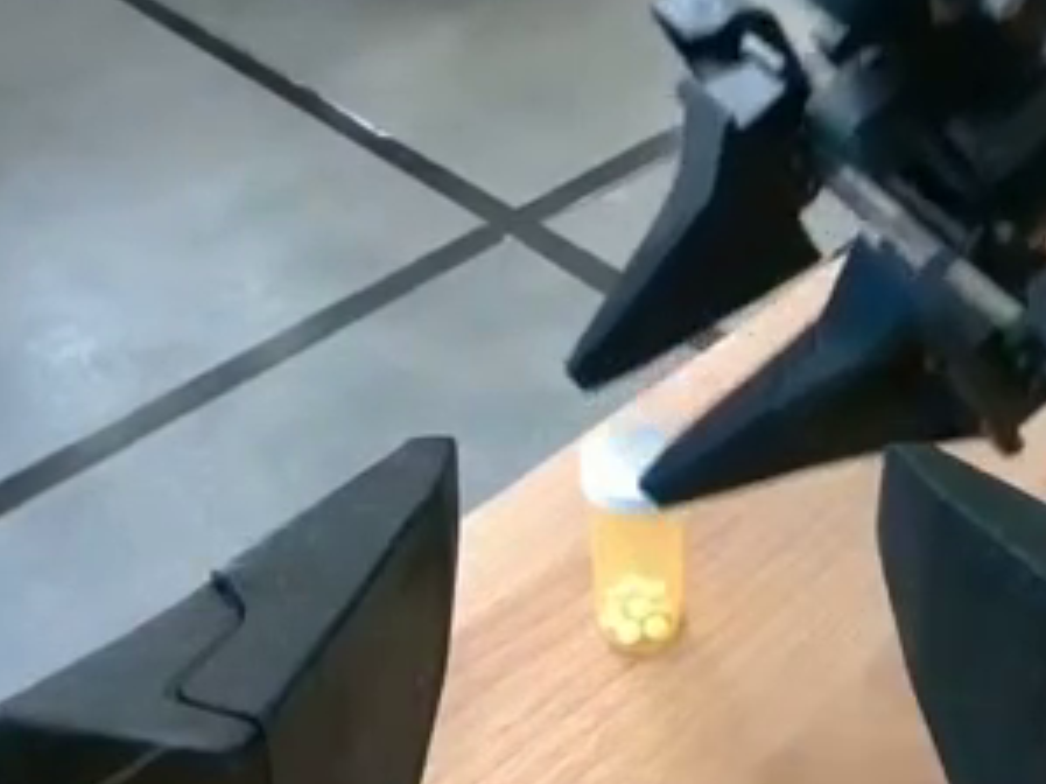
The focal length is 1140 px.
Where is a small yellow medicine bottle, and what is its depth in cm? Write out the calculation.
Position in the image: (631, 530)
Edges: (591, 545), (682, 535)
Size in pixels = √((682 − 591)² + (545 − 535)²) = 92 px
Real size ≈ 2.3 cm
Depth = focal length × real size ÷ size in pixels = 1140 × 2.3 ÷ 92 = 28.5 cm
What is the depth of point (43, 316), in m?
2.10
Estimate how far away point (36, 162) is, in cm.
256.3
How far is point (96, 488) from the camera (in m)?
1.75
